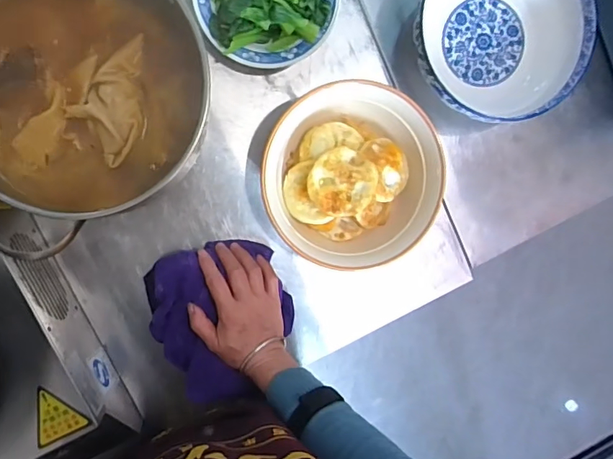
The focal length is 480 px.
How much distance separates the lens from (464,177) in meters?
0.676

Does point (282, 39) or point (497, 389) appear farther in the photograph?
point (497, 389)

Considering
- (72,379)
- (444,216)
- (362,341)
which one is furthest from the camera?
(362,341)

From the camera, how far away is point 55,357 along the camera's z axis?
1.511 feet

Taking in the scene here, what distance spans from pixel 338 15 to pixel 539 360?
1388 mm

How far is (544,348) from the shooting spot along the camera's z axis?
61.79 inches

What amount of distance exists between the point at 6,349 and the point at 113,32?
0.344 metres

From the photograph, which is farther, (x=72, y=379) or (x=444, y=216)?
(x=444, y=216)

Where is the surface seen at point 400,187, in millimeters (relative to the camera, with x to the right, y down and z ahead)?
(112, -51, 596)

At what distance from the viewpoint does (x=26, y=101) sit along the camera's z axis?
1.575 feet

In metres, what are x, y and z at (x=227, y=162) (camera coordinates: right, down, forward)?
(-0.101, -0.085, 0.600)

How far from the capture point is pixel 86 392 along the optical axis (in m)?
0.479

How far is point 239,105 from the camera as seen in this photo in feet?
1.943

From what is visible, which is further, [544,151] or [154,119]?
[544,151]

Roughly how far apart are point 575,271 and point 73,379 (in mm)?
1477

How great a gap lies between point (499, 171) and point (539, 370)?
3.830ft

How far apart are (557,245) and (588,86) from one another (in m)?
1.013

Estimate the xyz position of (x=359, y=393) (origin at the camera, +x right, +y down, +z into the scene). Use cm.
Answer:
(16.5, 52.1, 150.2)

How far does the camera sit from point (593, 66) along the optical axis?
2.131ft

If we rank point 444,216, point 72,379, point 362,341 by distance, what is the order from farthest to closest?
1. point 362,341
2. point 444,216
3. point 72,379

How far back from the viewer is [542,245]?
1.577 meters

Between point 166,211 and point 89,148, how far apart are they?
0.411 feet

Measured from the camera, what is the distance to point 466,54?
64.2 centimetres
